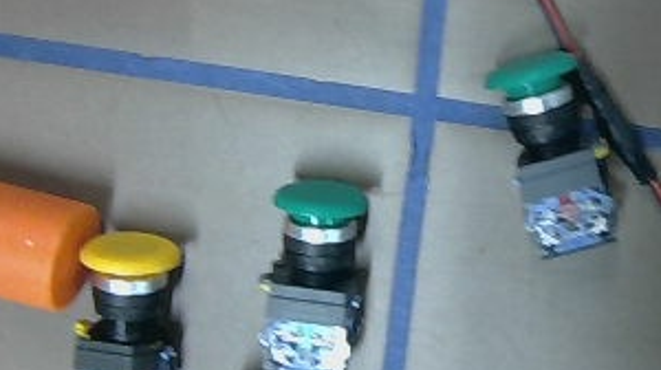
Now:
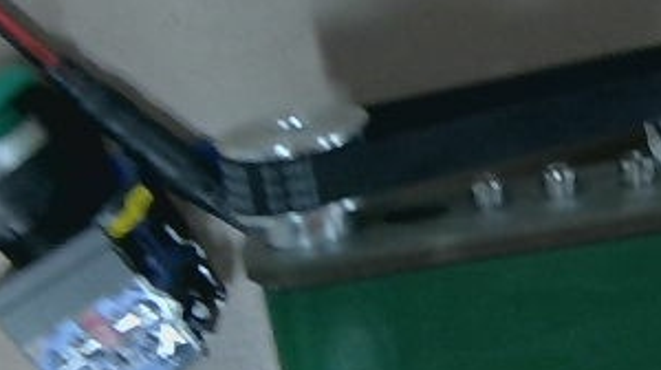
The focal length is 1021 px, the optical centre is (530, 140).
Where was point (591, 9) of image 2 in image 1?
out of view
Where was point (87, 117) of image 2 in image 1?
[584, 93]
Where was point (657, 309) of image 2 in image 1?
out of view
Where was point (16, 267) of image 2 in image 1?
[531, 160]
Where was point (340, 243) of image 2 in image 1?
out of view
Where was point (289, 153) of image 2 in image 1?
out of view
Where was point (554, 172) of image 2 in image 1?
out of view
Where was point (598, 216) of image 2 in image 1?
out of view
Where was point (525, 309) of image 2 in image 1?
out of view
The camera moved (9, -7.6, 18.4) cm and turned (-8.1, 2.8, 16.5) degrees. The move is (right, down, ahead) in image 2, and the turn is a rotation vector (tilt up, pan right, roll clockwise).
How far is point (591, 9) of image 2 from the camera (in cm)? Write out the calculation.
In image 1: out of view, so can't triangulate
Depth ≈ 24.8 cm
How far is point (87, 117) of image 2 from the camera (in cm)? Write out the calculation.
In image 1: (584, 93)
Lens distortion: small
With the camera's turn undone = (584, 93) rotated by (8.1, -2.8, -16.5) degrees = (498, -58)
Shift in x = 498 - 87 = 411 px
Pixels from centre = 498 - 530 = -32 px
Depth = (focal length * move right - pixels from centre * move ahead) / shift = (1021 * 9 - (-32) * 18.4) / 411 = (9189 - (-588.8)) / 411 = 9777.8 / 411 = 23.8 cm
